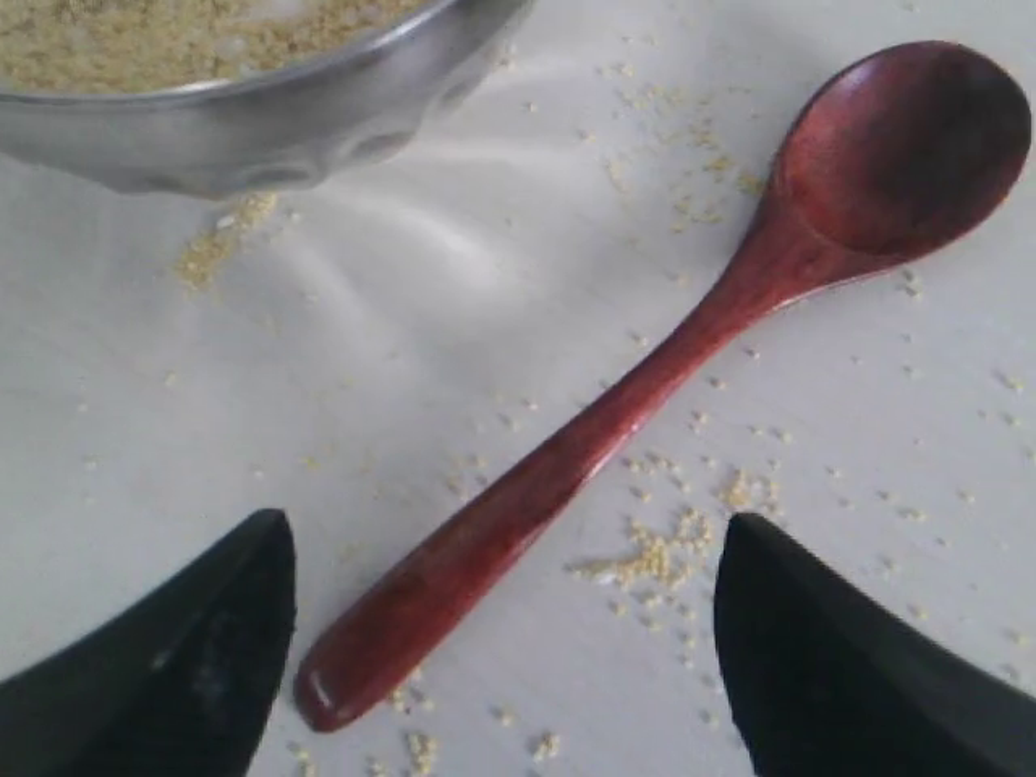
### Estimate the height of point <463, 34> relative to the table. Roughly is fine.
6 cm

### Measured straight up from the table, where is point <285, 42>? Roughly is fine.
5 cm

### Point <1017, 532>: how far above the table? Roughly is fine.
0 cm

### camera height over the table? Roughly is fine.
16 cm

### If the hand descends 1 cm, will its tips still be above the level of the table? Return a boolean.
true

